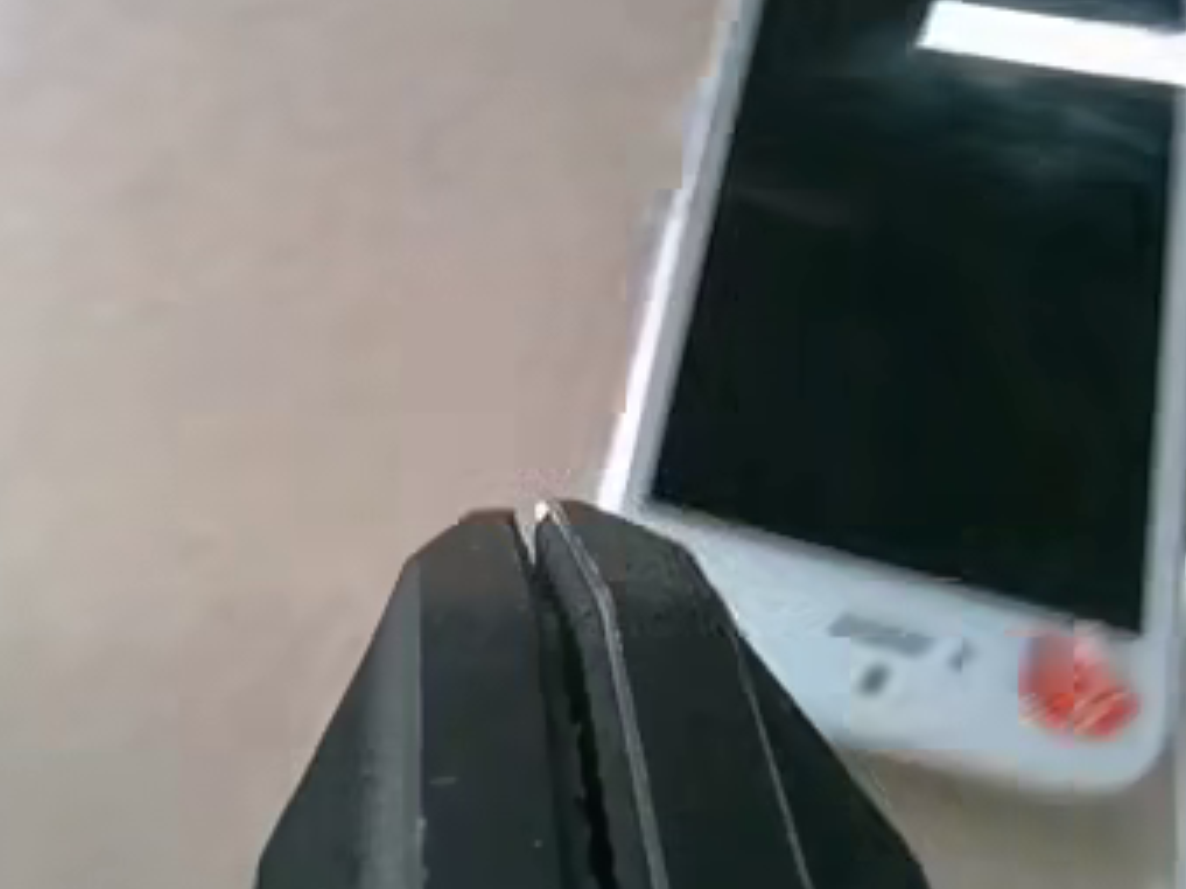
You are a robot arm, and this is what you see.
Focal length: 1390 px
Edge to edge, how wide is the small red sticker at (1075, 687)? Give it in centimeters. 1
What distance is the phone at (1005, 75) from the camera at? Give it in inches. 7
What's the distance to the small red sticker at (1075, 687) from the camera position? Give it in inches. 5
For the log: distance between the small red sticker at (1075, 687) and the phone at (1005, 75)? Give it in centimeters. 8
